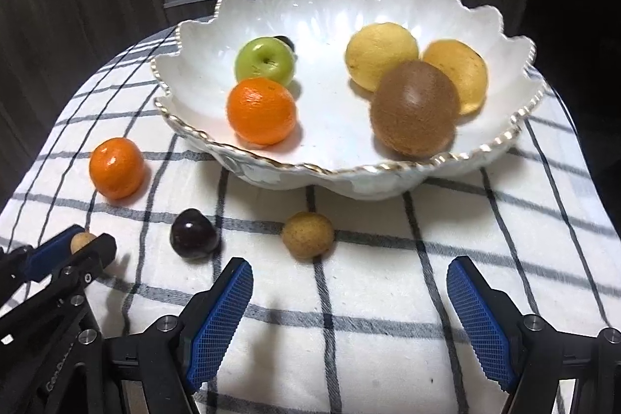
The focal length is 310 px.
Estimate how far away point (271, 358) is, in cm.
12.9
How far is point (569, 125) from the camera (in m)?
0.242
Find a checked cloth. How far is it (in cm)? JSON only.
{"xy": [348, 375], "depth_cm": 12.5}
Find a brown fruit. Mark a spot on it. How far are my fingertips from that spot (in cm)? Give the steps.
Where the fingertips would meet: pixel (351, 262), depth: about 12.9 cm
Brown fruit: pixel (414, 106), depth: about 16.9 cm
Forward = object depth - fingertip depth = 16.9 - 12.9 = 4.0 cm
Right of the fingertips: about 3.7 cm
Down from the fingertips: about -7.8 cm
Distance = sqrt(forward^2 + right^2 + down^2) = sqrt(4.0^2 + 3.7^2 + (-7.8)^2) = 9.5 cm
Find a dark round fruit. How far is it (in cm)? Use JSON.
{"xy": [194, 236], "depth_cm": 15.0}
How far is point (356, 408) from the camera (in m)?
0.114
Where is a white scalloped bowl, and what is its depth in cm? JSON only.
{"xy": [332, 151], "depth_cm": 20.5}
